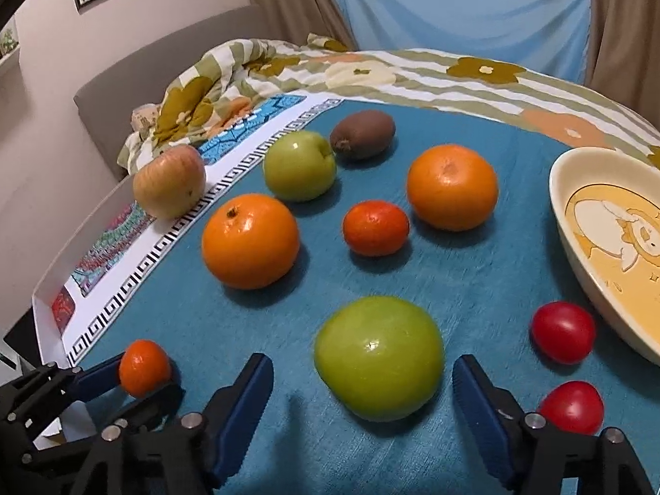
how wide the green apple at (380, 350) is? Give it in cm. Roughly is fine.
about 5 centimeters
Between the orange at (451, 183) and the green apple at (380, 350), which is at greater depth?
the orange
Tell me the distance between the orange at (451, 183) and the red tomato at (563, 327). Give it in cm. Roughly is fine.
about 10 centimeters
